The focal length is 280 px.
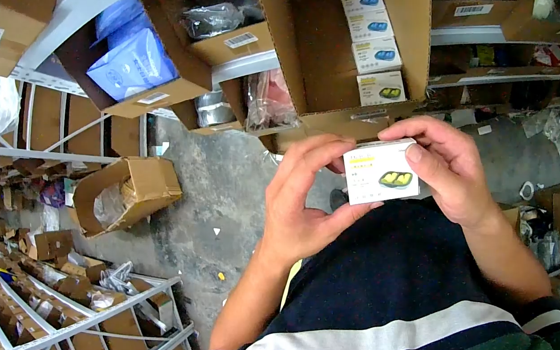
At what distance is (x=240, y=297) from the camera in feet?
1.046

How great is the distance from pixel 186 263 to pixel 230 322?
1.497 m

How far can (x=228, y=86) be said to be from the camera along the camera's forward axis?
21.50 inches

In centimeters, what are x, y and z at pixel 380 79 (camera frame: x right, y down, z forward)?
(13.2, -12.9, 33.5)

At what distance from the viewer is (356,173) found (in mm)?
223

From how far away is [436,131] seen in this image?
0.667 ft

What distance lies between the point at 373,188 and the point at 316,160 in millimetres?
57

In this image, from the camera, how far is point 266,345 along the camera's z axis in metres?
0.264

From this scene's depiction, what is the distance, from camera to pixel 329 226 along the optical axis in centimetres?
24.6

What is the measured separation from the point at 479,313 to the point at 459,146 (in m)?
0.159

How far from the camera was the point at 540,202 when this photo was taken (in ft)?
3.128

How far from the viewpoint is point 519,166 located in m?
1.085

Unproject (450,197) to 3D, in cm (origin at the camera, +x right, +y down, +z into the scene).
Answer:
(13.5, 2.0, 19.0)

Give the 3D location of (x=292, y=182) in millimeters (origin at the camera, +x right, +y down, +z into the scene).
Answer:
(10, 6, 224)

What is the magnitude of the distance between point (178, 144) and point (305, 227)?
60.66 inches

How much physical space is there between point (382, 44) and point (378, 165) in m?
0.222

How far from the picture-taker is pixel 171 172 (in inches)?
59.21
